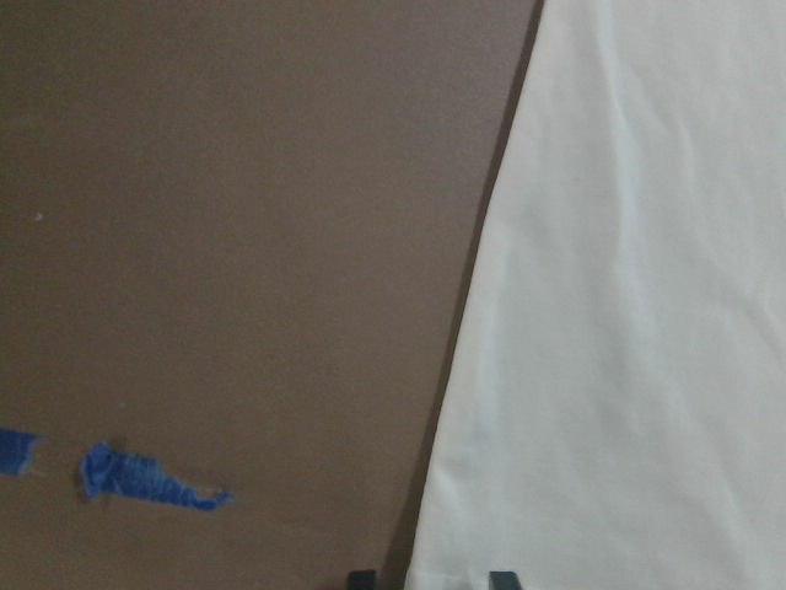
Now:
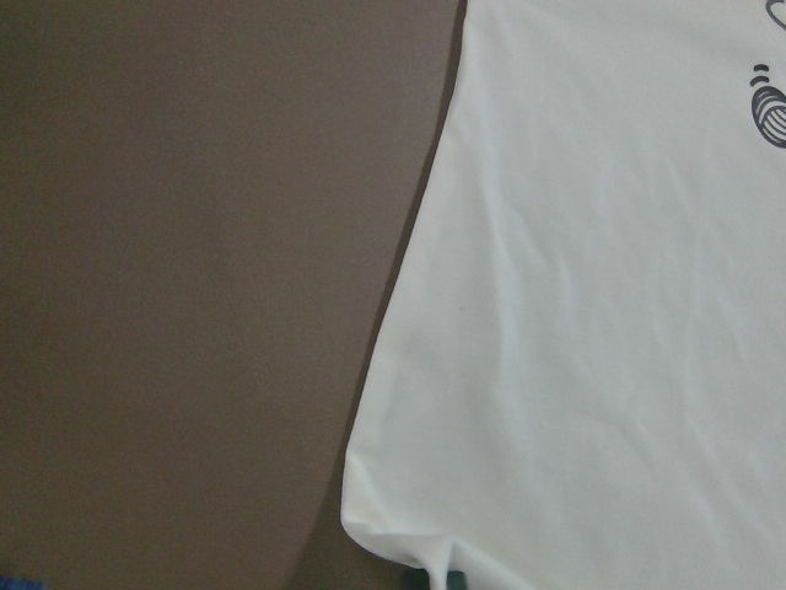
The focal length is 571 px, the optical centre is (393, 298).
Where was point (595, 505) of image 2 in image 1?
[721, 394]
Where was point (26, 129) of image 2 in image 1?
out of view
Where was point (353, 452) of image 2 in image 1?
[466, 333]
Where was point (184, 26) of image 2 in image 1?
out of view
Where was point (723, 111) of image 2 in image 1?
out of view
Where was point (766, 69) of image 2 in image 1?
out of view
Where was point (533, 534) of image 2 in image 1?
[657, 422]
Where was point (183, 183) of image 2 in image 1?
[272, 35]
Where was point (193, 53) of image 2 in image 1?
out of view
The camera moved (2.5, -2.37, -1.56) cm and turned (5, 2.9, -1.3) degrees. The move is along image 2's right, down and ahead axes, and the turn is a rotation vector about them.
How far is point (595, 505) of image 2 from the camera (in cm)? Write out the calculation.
Match in image 1: (721, 394)
Lens distortion: small
Corrected for the turn = (721, 394) rotated by (-5, -2.9, 1.3) degrees = (687, 450)
Disparity in x = 687 - 595 = 92 px
Pixels from centre = 687 - 393 = 294 px
Depth = (focal length * move right - pixels from centre * move ahead) / disparity = (571 * 2.5 - 294 * (-1.56)) / 92 = (1427.5 - (-458.64)) / 92 = 1886.14 / 92 = 20.5 cm
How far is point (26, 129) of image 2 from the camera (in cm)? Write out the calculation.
Match in image 1: out of view, so can't triangulate
Depth ≈ 16.4 cm
